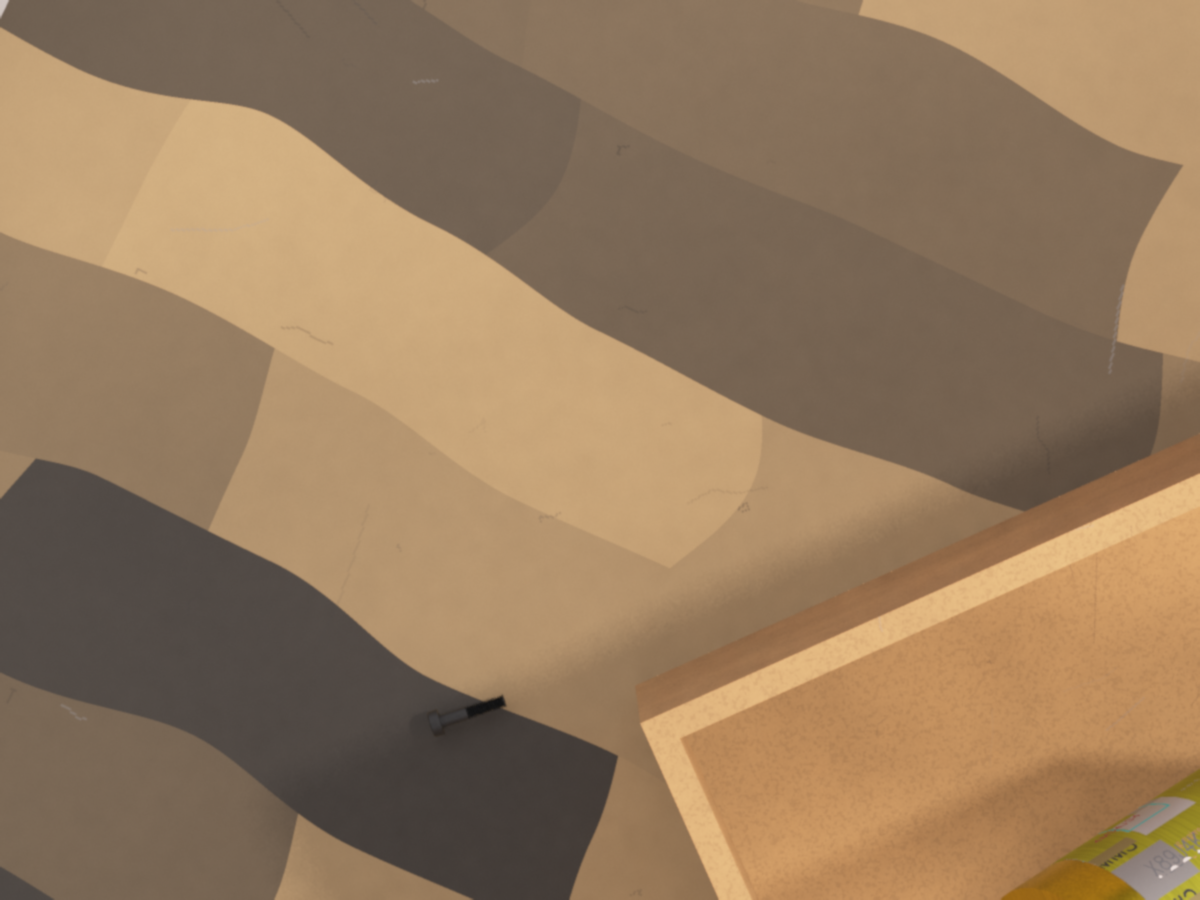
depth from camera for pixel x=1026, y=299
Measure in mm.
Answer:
Roughly 911mm
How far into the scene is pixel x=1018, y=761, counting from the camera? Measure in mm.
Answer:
Roughly 908mm
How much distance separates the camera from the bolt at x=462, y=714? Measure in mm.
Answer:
Roughly 906mm
